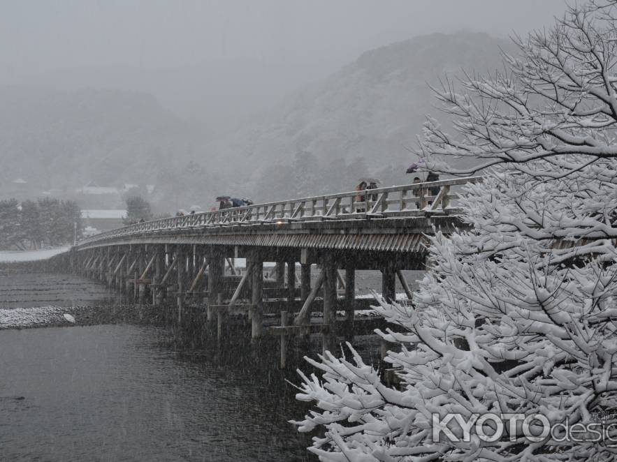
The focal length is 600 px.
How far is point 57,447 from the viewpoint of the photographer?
1532 centimetres

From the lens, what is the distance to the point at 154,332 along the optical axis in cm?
3327

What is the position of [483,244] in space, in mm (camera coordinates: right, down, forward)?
(2132, 166, 7271)

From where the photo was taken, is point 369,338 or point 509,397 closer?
point 509,397

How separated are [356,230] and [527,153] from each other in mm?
10922

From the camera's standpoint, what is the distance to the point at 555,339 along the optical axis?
15.2 feet

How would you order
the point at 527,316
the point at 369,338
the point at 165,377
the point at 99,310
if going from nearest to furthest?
the point at 527,316, the point at 165,377, the point at 369,338, the point at 99,310

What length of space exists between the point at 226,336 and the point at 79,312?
1522 cm

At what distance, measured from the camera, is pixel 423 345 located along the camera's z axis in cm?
564

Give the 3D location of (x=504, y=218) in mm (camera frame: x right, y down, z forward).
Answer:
(1949, -128, 5959)

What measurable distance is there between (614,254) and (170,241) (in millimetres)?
38175

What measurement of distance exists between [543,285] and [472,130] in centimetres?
174

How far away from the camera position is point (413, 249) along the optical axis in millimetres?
13923

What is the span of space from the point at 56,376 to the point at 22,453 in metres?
8.34

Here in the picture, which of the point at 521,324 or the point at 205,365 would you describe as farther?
the point at 205,365

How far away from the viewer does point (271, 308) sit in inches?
1166

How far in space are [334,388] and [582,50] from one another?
13.0 feet

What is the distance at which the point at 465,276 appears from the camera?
548cm

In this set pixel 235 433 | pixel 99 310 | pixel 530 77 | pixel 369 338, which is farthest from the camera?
pixel 99 310

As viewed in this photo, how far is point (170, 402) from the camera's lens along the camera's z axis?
19.5 meters

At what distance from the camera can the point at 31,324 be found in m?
35.5

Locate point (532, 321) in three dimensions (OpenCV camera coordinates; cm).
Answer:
(177, 71, 472)

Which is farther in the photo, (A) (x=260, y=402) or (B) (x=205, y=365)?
(B) (x=205, y=365)
